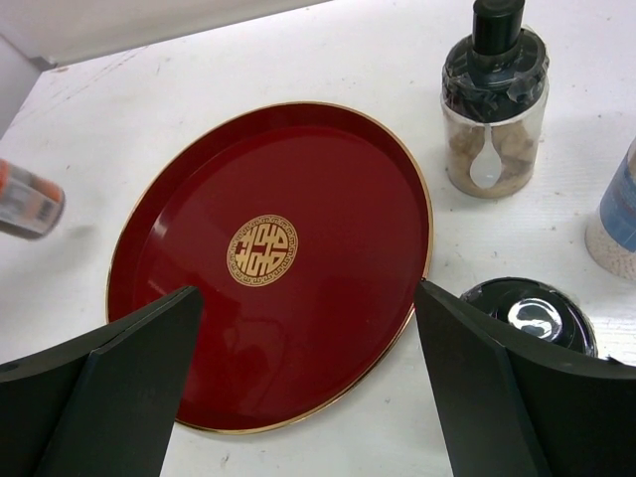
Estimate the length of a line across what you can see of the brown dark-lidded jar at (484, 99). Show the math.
True size ≈ 6.1 cm
Endpoints: (442, 99), (547, 99)
Size in the image = 547 − 442 = 105 px
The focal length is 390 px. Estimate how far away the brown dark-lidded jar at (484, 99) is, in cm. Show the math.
Distance = focal length × true size ÷ size in the image = 390 × 6.1 ÷ 105 = 22.7 cm
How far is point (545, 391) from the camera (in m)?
0.062
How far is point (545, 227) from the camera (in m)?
0.281
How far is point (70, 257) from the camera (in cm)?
43.9
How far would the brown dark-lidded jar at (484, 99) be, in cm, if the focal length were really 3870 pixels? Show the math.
Distance = focal length × true size ÷ size in the image = 3870 × 6.1 ÷ 105 = 224.8 cm
